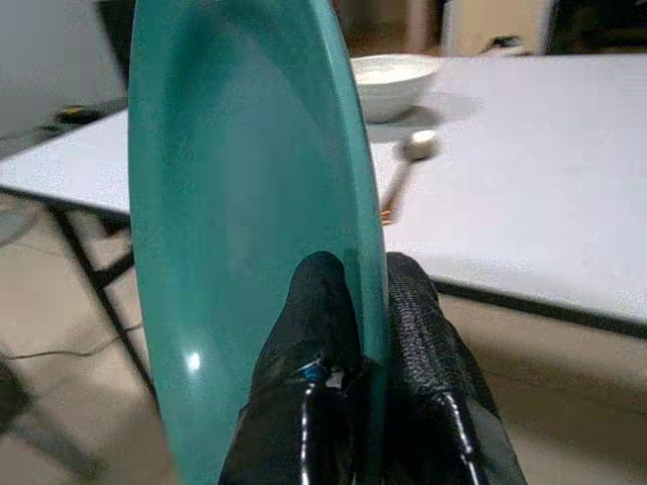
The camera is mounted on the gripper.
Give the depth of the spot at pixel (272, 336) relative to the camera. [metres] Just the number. 0.069
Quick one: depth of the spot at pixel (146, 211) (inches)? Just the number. 7.8
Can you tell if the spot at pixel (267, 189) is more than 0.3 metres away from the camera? No
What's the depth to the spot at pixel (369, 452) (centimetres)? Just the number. 6.2
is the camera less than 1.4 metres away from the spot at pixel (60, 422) Yes
